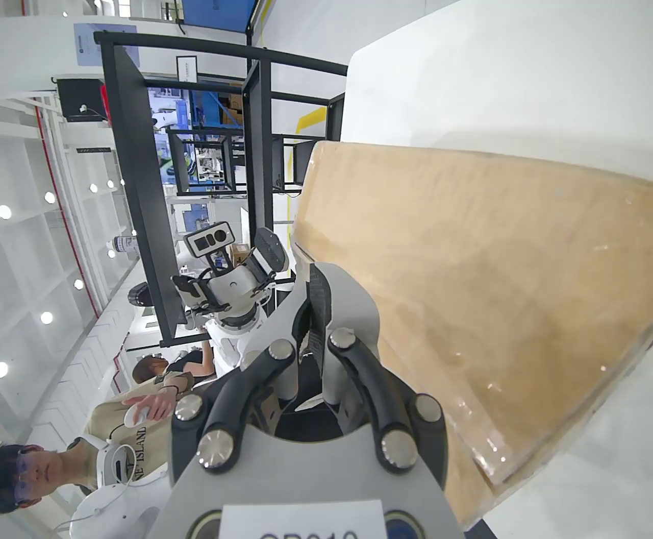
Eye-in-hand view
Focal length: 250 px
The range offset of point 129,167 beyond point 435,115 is 21.0cm.
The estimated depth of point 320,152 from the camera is 28.6cm.
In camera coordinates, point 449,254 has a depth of 13.9cm.
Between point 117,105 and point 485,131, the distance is 66.3cm.
